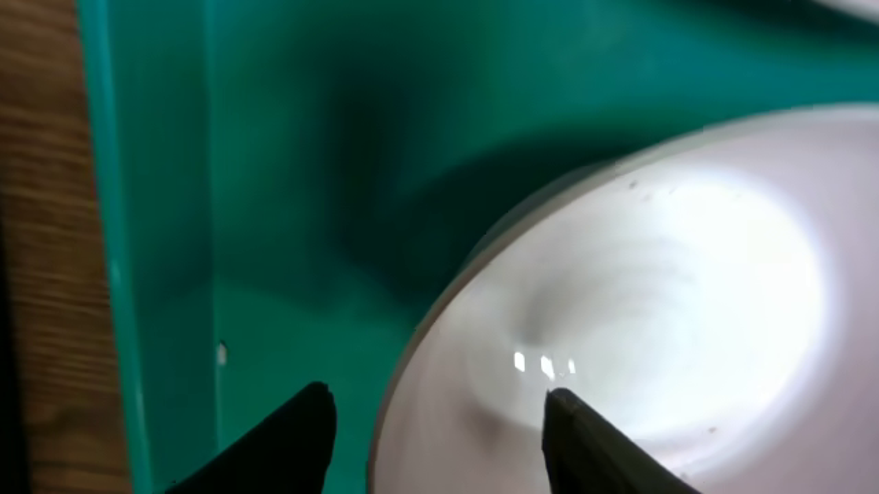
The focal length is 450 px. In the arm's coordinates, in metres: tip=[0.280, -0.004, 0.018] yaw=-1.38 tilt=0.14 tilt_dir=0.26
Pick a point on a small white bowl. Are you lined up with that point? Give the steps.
Small white bowl: at (669, 294)
Spot straight below the gripper: (438, 367)
Error right in the picture ≈ 0.056 m
Error up in the picture ≈ 0.019 m
Picture right, in the arm's axes = (cos(yaw), sin(yaw)) = (cos(-1.38), sin(-1.38)) = (0.190, -0.982)
Picture up, in the arm's axes = (-sin(yaw), cos(yaw)) = (0.982, 0.190)
Move = error right × picture right + error up × picture up = 0.056 × (0.190, -0.982) + 0.019 × (0.982, 0.190) = (0.029, -0.051) m
New position = tip + move = (0.280, -0.004) + (0.029, -0.051) = (0.309, -0.055) m
Length of the move = √(0.029² + (-0.051)²) = 0.059 m
Lined up (within 0.02 m)? 0.059 ≥ 0.02, so no
